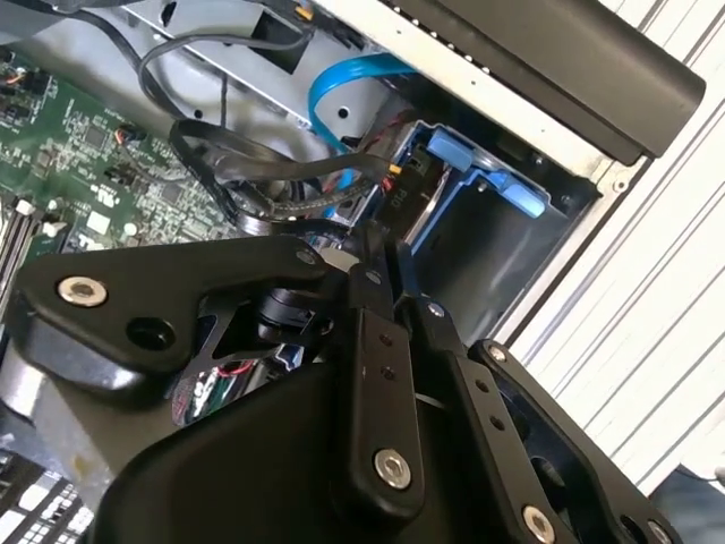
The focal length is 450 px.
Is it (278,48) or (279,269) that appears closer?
(279,269)

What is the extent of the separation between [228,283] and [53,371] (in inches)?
1.31

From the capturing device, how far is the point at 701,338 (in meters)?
0.35

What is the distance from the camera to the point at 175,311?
0.08m

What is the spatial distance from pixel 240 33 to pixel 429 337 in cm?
17.2

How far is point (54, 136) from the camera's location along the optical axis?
0.980ft

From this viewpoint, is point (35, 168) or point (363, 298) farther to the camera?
point (35, 168)

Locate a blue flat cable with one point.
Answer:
[342, 71]

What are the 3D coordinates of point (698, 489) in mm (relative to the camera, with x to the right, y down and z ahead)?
(370, 240, 487)

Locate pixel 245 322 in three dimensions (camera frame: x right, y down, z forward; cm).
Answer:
(-2.7, 1.2, 10.6)

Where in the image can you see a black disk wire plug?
[403, 196]

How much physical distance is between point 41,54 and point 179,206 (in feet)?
0.43

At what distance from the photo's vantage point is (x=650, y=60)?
5.59 inches

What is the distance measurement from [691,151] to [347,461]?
1.145 ft

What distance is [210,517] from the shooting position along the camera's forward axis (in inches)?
2.17

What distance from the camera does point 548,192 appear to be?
16.6 centimetres

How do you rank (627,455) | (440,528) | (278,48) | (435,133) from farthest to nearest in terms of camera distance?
(627,455)
(278,48)
(435,133)
(440,528)

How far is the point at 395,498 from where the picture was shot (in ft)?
0.20

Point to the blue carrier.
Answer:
(485,169)

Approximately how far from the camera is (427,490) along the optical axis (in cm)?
7.2
